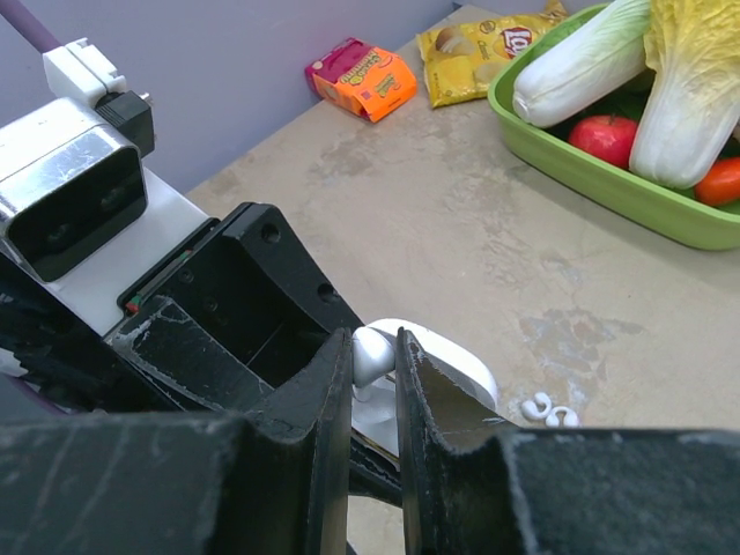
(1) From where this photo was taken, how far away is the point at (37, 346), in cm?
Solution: 24.8 centimetres
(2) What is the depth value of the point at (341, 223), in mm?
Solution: 589 millimetres
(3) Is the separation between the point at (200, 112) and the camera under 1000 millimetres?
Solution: Yep
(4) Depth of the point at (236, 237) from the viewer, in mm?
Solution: 162 millimetres
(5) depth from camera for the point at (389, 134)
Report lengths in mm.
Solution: 665 millimetres
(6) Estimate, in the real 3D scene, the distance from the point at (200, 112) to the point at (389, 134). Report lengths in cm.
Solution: 27.8 centimetres
